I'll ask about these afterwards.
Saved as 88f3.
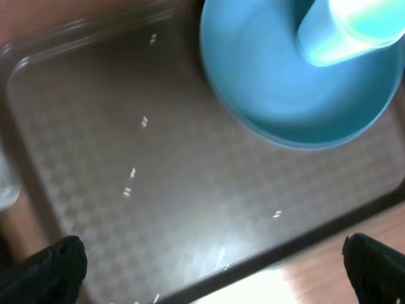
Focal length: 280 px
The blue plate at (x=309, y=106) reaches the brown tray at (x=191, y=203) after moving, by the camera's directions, 13.0 cm left, 10.4 cm down and 1.7 cm back.
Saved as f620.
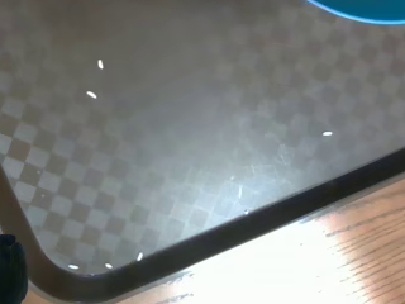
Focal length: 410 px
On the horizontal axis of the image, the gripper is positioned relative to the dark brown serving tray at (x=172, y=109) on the right.
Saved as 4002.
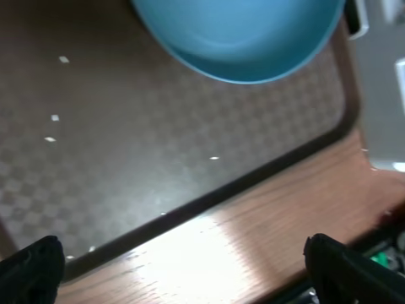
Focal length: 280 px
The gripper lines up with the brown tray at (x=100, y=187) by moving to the left.
